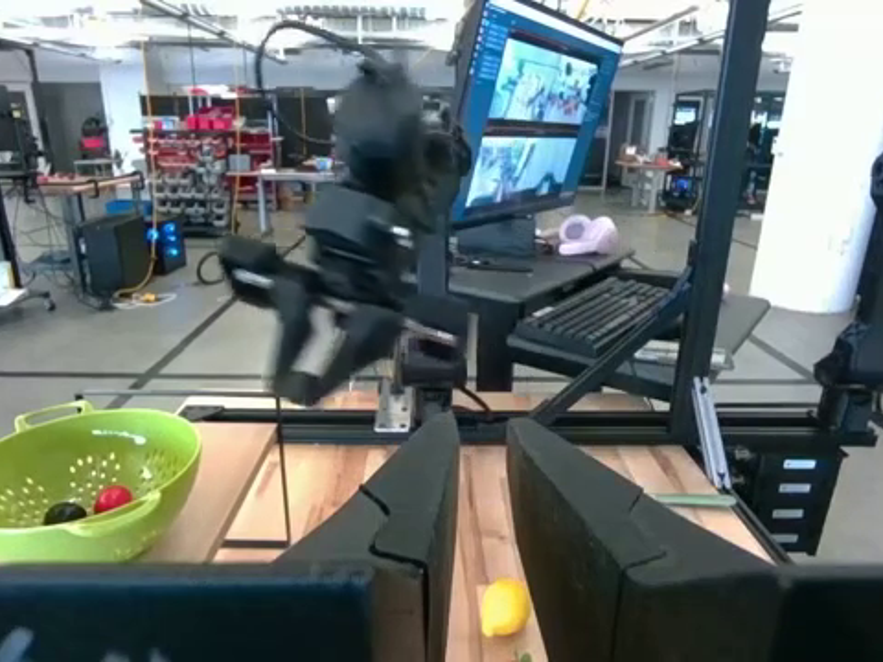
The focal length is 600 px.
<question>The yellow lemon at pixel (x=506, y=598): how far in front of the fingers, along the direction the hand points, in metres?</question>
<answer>0.265 metres.</answer>
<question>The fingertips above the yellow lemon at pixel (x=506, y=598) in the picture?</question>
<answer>Yes.</answer>
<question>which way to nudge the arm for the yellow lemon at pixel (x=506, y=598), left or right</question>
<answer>Right.</answer>
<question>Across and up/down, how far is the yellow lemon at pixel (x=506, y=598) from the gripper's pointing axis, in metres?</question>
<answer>0.049 metres right, then 0.290 metres down.</answer>
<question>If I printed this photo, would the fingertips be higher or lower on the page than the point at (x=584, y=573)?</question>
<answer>Higher.</answer>
